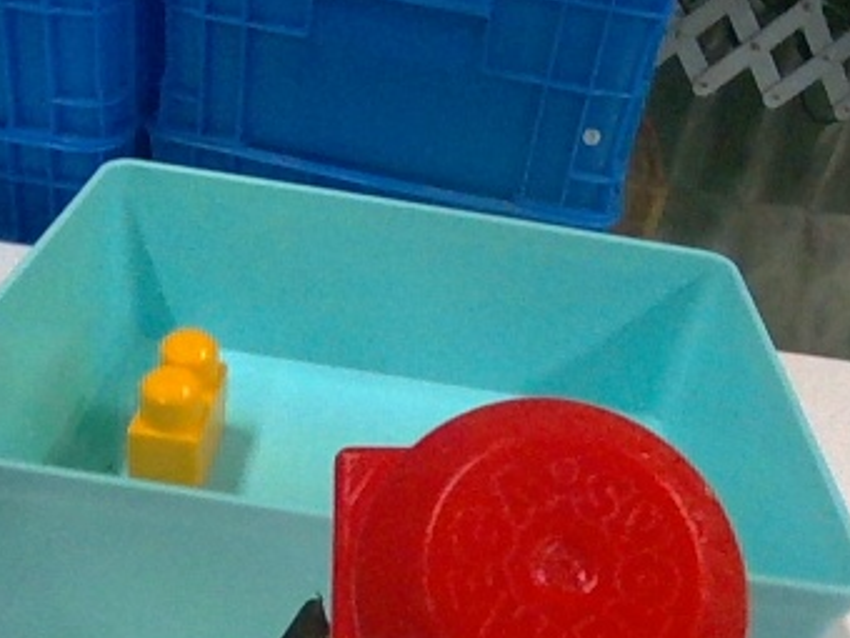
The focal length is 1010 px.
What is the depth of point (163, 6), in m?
0.645
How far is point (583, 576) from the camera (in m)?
0.072
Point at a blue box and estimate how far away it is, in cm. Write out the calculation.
Location: (431, 58)
Endpoints: (166, 40), (656, 53)
Apparent size = √((656 − 166)² + (53 − 40)²) = 490 px
True size ≈ 29.6 cm
Distance = focal length × true size ÷ apparent size = 1010 × 29.6 ÷ 490 = 61.0 cm
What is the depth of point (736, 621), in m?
0.075
